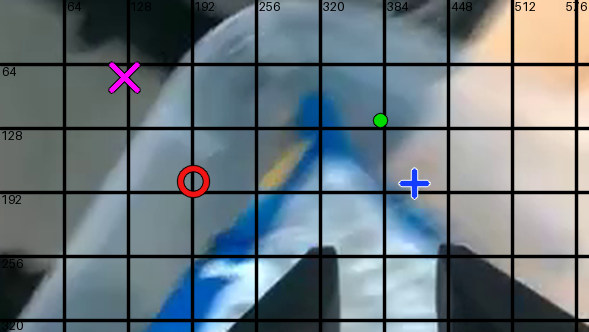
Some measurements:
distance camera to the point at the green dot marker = 33.7 centimeters.
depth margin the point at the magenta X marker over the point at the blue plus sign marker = 120.6 centimeters.
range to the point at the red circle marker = 22.0 centimeters.
